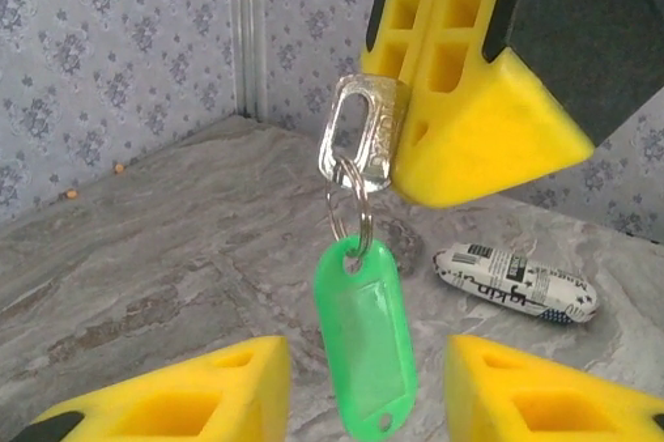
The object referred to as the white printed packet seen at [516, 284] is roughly 158 millimetres long.
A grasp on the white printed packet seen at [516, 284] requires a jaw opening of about 58 millimetres.
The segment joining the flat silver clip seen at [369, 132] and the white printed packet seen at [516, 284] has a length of 430 millimetres.
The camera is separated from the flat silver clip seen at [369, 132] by 107 millimetres.
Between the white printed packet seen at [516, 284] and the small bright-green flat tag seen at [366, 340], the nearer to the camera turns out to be the small bright-green flat tag.
